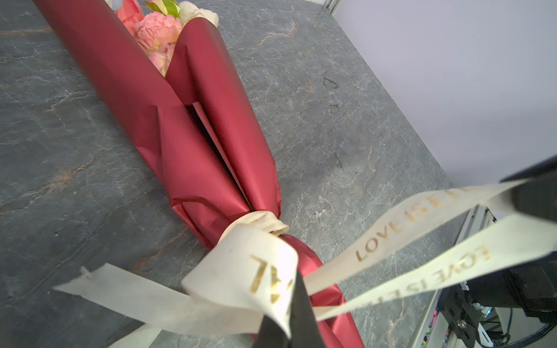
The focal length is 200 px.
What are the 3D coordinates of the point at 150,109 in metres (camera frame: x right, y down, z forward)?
(-0.103, -0.049, 0.164)

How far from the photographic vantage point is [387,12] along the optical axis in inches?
22.64

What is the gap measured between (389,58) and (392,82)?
0.227 feet

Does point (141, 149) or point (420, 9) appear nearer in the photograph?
point (141, 149)

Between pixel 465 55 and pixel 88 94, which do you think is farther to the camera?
pixel 465 55

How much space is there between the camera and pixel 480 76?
19.04 inches

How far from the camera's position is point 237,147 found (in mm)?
184

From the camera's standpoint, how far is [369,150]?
410 millimetres

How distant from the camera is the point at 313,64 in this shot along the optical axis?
45.6 centimetres

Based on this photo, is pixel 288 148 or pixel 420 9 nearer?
pixel 288 148

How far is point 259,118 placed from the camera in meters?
0.316

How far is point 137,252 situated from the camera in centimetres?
18.6

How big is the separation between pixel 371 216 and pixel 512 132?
47.3cm

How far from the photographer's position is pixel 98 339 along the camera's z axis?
0.511 feet

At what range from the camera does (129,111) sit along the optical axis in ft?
0.567

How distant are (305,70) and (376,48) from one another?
35.0 centimetres

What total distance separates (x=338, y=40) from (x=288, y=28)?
18.9cm

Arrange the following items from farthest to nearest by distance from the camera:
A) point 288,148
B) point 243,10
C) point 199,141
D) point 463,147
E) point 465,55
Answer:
point 463,147, point 465,55, point 243,10, point 288,148, point 199,141

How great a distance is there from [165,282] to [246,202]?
100 mm

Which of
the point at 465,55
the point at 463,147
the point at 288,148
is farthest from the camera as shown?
the point at 463,147

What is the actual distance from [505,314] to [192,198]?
601 millimetres

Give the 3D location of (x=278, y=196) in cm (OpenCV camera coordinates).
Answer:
(0.0, 2.2, 21.5)

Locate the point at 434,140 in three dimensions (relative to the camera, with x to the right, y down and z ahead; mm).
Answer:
(468, -95, 584)
